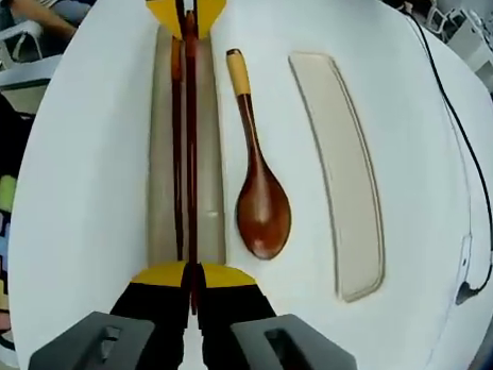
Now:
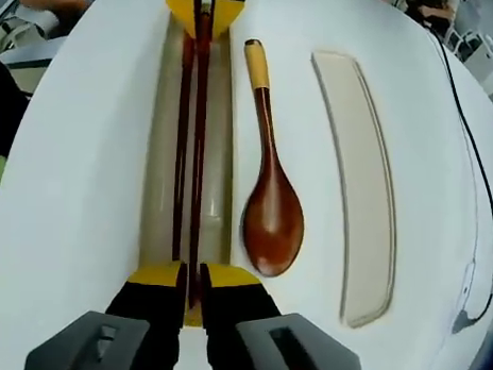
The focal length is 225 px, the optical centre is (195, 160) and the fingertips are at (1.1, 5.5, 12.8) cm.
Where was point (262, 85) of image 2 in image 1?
[244, 92]
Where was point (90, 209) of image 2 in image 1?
[99, 217]
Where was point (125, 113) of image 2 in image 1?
[124, 124]
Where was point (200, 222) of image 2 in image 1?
[198, 219]
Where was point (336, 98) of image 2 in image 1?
[314, 97]
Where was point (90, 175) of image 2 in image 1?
[97, 186]
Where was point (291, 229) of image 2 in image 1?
[279, 216]
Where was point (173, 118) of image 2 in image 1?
[167, 127]
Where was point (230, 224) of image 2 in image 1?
[223, 220]
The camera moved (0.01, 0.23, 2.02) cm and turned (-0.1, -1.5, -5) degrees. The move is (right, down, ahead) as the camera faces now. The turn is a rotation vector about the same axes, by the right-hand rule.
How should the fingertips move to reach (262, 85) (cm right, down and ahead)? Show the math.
In image 1: (244, 92)
Lens distortion: too large to triangulate
Depth by eye ≈ 15.5 cm
Right of the camera ≈ 5.0 cm
Down from the camera ≈ -5.6 cm
Offset = (right, down, depth) - fingertips = (5.0, -5.6, 15.5) - (1.1, 5.5, 12.8) = (3.9, -11.1, 2.7) cm
Between the fingers? no
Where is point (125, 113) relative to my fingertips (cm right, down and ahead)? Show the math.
In image 1: (124, 124)
Lens distortion: small
Corrected for the turn = (124, 124) rotated by (0.1, 1.5, 5) degrees = (134, 118)
Disparity in x = 134 - 125 = 9 px, too small to triangulate
Depth by eye ≈ 15.9 cm
Right of the camera ≈ -5.2 cm
Down from the camera ≈ -3.6 cm
Offset = (right, down, depth) - fingertips = (-5.2, -3.6, 15.9) - (1.1, 5.5, 12.8) = (-6.3, -9.1, 3.1) cm
Between the fingers? no
